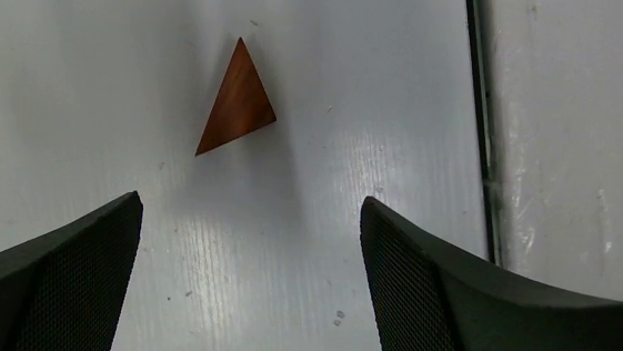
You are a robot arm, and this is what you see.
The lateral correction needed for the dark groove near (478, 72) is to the right.
